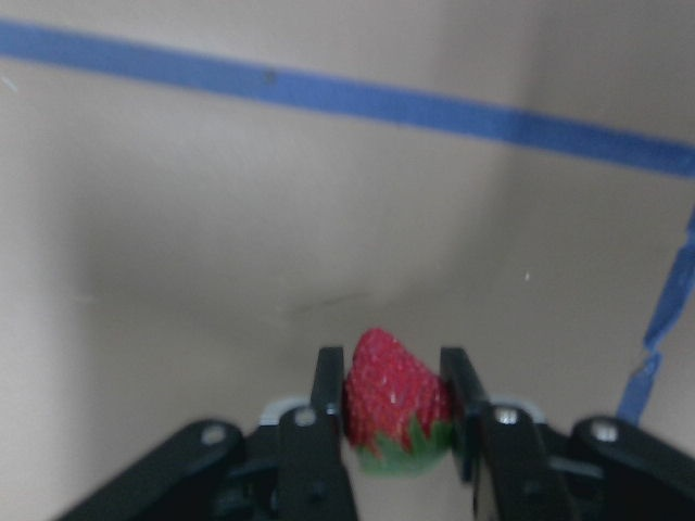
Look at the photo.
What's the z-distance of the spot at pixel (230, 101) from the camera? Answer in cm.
14.3 centimetres
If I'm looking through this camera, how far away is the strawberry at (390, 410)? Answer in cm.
13.6 centimetres
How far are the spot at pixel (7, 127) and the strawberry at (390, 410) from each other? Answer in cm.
13.4 centimetres
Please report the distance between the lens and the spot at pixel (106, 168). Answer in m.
0.148 metres
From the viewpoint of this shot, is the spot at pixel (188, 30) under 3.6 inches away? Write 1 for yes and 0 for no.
0
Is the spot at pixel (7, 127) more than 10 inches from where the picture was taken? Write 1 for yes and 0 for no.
0
